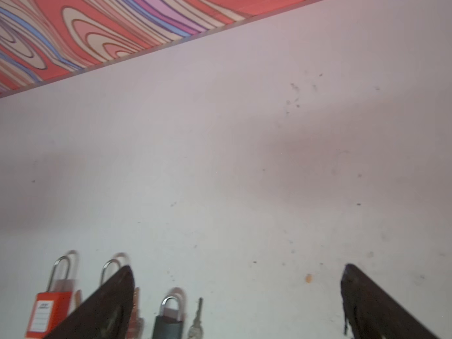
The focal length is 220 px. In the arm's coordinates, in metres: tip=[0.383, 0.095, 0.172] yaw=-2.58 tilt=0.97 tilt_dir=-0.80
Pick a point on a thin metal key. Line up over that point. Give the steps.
Thin metal key: at (195, 331)
Where the gripper would land: (278, 273)
Gap right in the image ≈ -0.094 m
Gap up in the image ≈ -0.051 m
Image right, in the arm's axes = (cos(yaw), sin(yaw)) = (cos(-2.58), sin(-2.58)) = (-0.846, -0.533)
Image up, in the arm's axes = (-sin(yaw), cos(yaw)) = (0.533, -0.846)
Move = gap right * image right + gap up * image up = -0.094 * (-0.846, -0.533) + (-0.051) * (0.533, -0.846) = (0.052, 0.093) m
New position = tip + move = (0.383, 0.095) + (0.052, 0.093) = (0.435, 0.188) m
Distance to move = sqrt(0.052^2 + 0.093^2) = 0.107 m
Lined up before the move (within 0.02 m)? 0.107 >= 0.02, so no
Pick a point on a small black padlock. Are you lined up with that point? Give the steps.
Small black padlock: at (167, 328)
Where the gripper would land: (278, 273)
Gap right in the image ≈ -0.122 m
Gap up in the image ≈ -0.047 m
Image right, in the arm's axes = (cos(yaw), sin(yaw)) = (cos(-2.58), sin(-2.58)) = (-0.846, -0.533)
Image up, in the arm's axes = (-sin(yaw), cos(yaw)) = (0.533, -0.846)
Move = gap right * image right + gap up * image up = -0.122 * (-0.846, -0.533) + (-0.047) * (0.533, -0.846) = (0.078, 0.105) m
New position = tip + move = (0.383, 0.095) + (0.078, 0.105) = (0.461, 0.200) m
Distance to move = sqrt(0.078^2 + 0.105^2) = 0.131 m
Lined up (within 0.02 m)? 0.131 >= 0.02, so no
